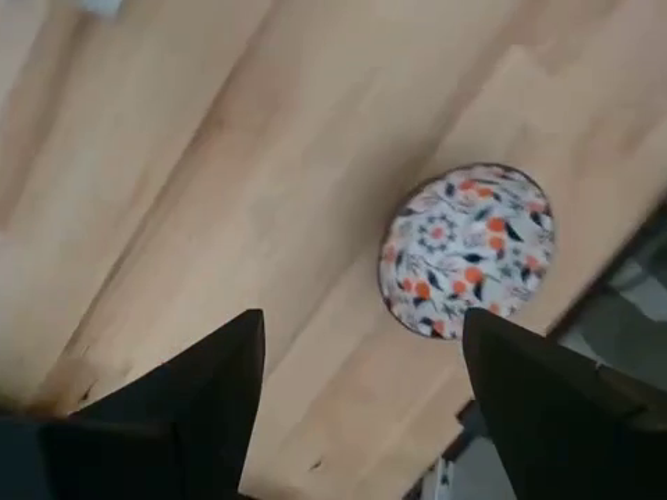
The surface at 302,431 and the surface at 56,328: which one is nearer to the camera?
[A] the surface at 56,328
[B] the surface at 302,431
A
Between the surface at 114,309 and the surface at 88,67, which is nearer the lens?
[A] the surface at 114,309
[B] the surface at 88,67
B
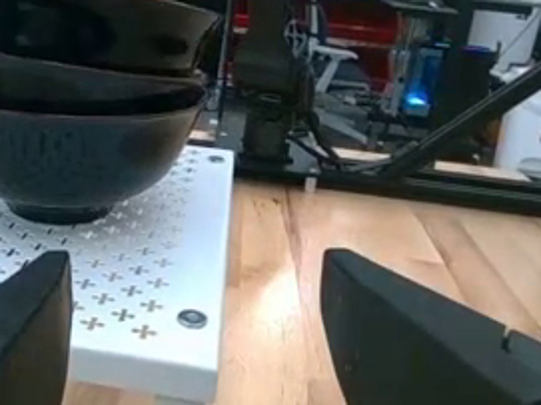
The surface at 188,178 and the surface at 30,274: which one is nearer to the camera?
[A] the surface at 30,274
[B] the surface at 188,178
A
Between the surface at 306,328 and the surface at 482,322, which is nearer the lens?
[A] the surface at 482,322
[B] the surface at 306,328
A
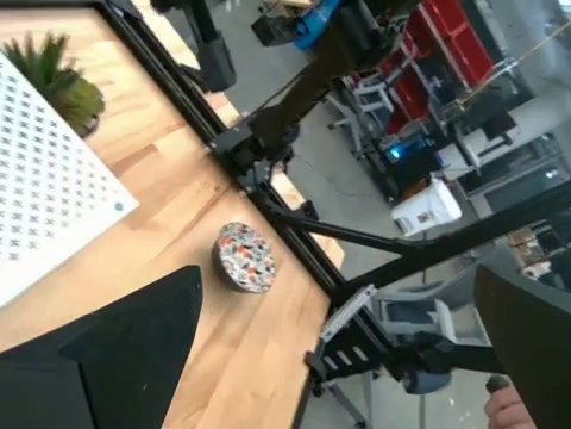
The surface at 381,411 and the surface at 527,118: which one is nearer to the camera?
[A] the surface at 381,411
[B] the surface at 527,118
A
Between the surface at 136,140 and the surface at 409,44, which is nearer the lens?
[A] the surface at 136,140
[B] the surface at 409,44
A
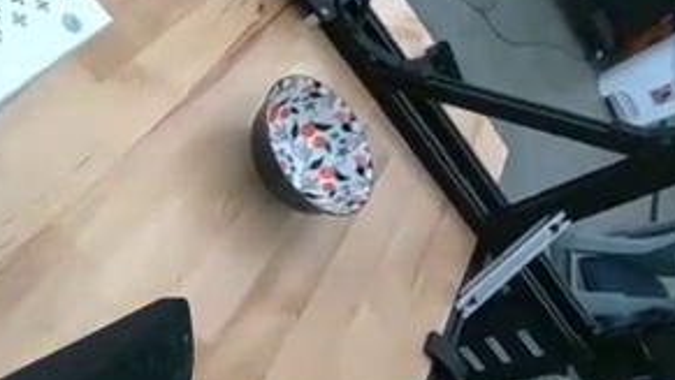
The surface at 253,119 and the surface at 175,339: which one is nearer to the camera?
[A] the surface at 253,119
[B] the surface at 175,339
B
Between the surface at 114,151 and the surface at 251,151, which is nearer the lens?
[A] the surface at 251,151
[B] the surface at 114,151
B
